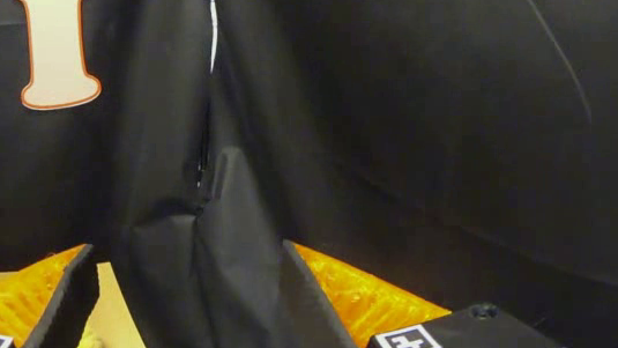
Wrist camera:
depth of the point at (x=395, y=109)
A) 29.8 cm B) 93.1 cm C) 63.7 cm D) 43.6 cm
D)
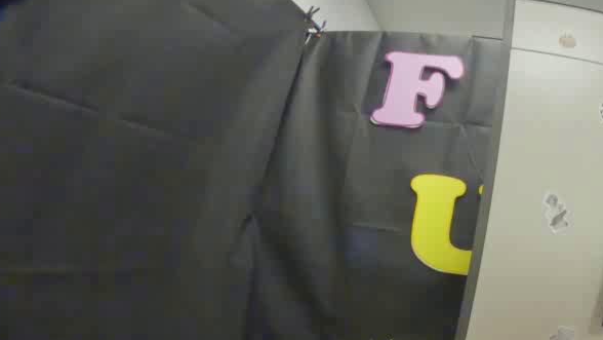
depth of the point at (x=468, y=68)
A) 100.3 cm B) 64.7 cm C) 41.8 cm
A)
